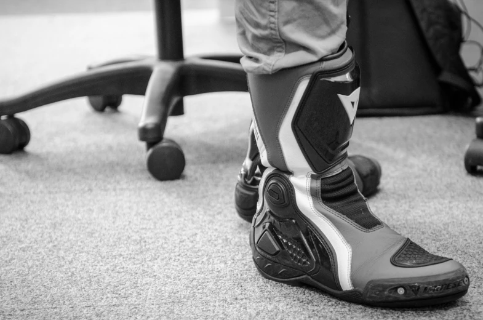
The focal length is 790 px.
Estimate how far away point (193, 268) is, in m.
1.172
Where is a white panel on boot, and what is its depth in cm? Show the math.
Location: (304, 189)
Opposite edges: (293, 95), (347, 288)
Apparent size = sqrt((347 - 293)^2 + (288 - 95)^2) = 200 px
Actual size: about 27.5 cm
Depth = focal length * actual size / apparent size = 790 * 27.5 / 200 = 108.6 cm
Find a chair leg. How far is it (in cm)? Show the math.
Location: (159, 100)
Opposite edges: (147, 141), (171, 61)
Apparent size = sqrt((171 - 147)^2 + (141 - 61)^2) = 84 px
Actual size: about 16.7 cm
Depth = focal length * actual size / apparent size = 790 * 16.7 / 84 = 157.1 cm
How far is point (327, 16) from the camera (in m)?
1.026
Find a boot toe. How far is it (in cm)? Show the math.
Location: (420, 286)
Opposite edges: (363, 297), (468, 277)
Apparent size = sqrt((468 - 363)^2 + (297 - 277)^2) = 107 px
Actual size: about 13.8 cm
Depth = focal length * actual size / apparent size = 790 * 13.8 / 107 = 101.9 cm
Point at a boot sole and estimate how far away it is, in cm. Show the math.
Location: (358, 293)
Opposite edges: (256, 269), (463, 295)
Apparent size = sqrt((463 - 256)^2 + (295 - 269)^2) = 209 px
Actual size: about 27.8 cm
Depth = focal length * actual size / apparent size = 790 * 27.8 / 209 = 105.1 cm
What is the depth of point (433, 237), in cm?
124.7
